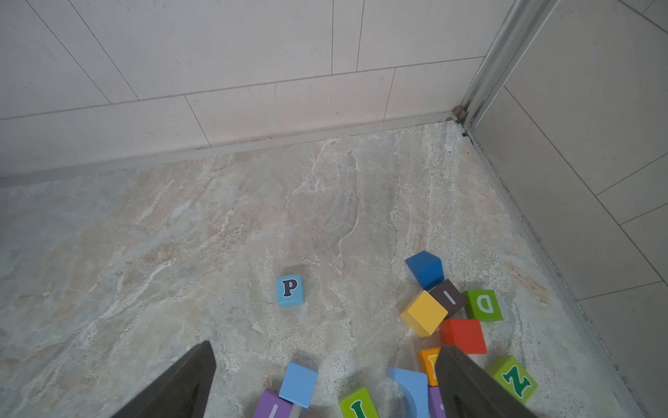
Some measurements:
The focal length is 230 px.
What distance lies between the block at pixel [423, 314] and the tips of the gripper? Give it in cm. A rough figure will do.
18
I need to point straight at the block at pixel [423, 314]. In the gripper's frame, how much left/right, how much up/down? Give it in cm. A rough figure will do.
10 to the right; 10 down
